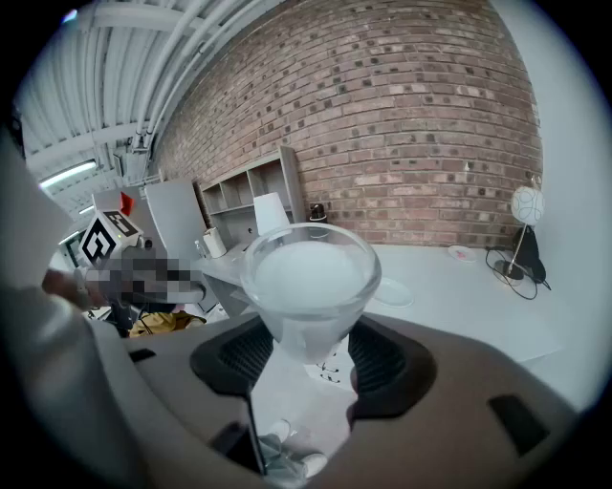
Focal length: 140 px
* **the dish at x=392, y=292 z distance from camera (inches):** 17.3
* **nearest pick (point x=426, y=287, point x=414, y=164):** point x=426, y=287
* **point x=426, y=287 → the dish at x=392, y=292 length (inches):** 5.3
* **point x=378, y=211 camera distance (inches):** 27.2
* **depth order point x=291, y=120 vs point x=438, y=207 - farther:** point x=291, y=120
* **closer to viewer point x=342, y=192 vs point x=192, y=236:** point x=342, y=192
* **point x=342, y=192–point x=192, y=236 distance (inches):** 57.7
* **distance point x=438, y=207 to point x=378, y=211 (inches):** 11.9
